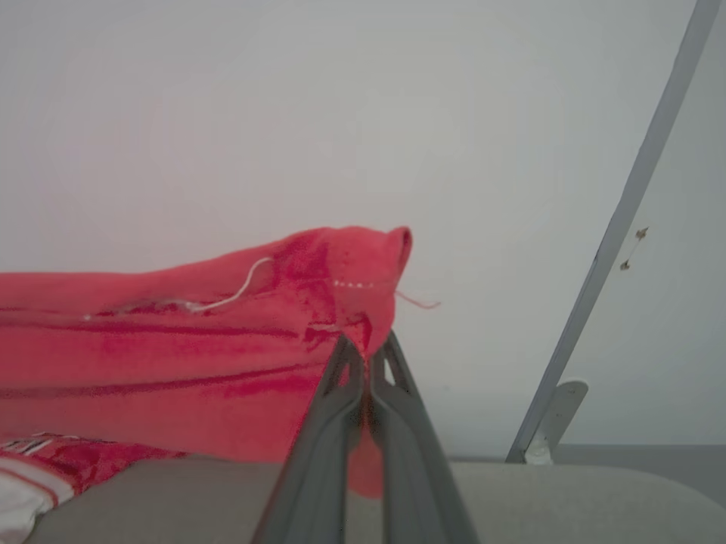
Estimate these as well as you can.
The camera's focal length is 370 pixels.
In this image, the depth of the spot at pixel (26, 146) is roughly 0.262 meters.
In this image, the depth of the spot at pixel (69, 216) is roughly 0.293 meters.
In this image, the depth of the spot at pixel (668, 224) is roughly 0.339 meters.
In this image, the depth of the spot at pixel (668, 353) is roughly 0.438 meters.
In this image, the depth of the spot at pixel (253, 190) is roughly 0.293 meters.
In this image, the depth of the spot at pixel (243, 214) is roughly 0.304 meters.
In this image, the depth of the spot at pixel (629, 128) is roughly 0.288 meters.
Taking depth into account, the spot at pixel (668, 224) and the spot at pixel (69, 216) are 0.525 meters apart.
